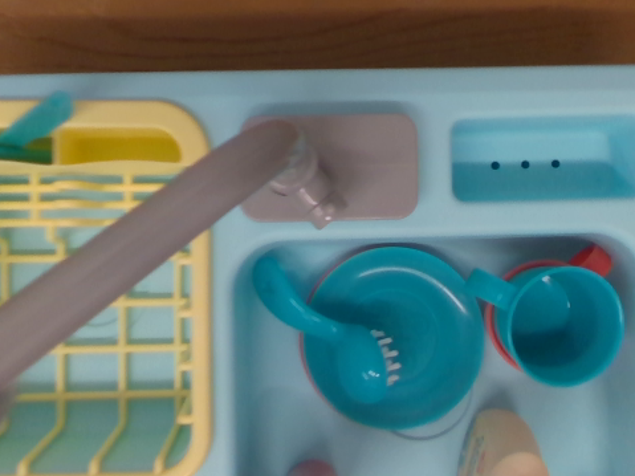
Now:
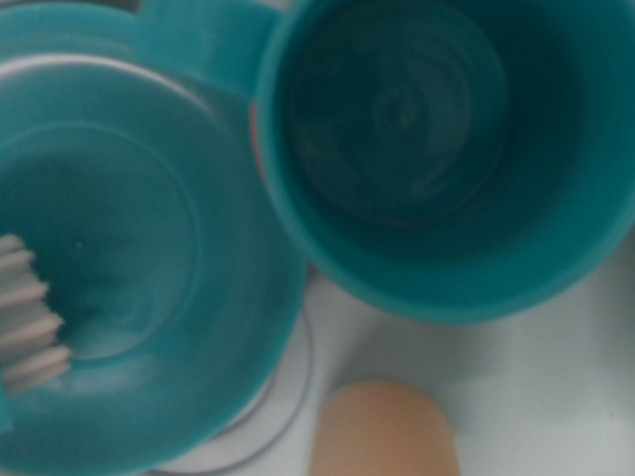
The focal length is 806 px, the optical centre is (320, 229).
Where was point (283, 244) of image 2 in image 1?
[475, 350]
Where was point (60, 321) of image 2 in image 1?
[400, 365]
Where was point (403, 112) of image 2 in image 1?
[531, 310]
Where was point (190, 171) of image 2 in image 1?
[441, 315]
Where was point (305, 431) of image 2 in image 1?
[464, 427]
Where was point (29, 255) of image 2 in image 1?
[390, 339]
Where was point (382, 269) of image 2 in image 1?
[528, 366]
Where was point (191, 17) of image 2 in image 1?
[493, 285]
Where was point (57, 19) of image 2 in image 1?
[407, 253]
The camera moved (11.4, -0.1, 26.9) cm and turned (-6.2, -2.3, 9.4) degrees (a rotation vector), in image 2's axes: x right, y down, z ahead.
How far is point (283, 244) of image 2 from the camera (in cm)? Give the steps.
Same point in image 1: (475, 350)
Lens distortion: small
With the camera's turn undone = (475, 350) rotated by (6.2, 2.3, -9.4) degrees = (518, 233)
Shift in x = 518 - 283 = 235 px
Pixels from centre = 518 - 320 = 198 px
Depth = (focal length × move right - pixels from centre × move ahead) / shift = (806 × 11.4 - 198 × 26.9) / 235 = (9188.4 - 5326.2) / 235 = 3862.2 / 235 = 16.4 cm
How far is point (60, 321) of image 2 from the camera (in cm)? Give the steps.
Same point in image 1: (400, 365)
Lens distortion: small
With the camera's turn undone = (400, 365) rotated by (6.2, 2.3, -9.4) degrees = (446, 260)
Shift in x = 446 - 60 = 386 px
Pixels from centre = 446 - 320 = 126 px
Depth = (focal length × move right - pixels from centre × move ahead) / shift = (806 × 11.4 - 126 × 26.9) / 386 = (9188.4 - 3389.4) / 386 = 5799 / 386 = 15.0 cm
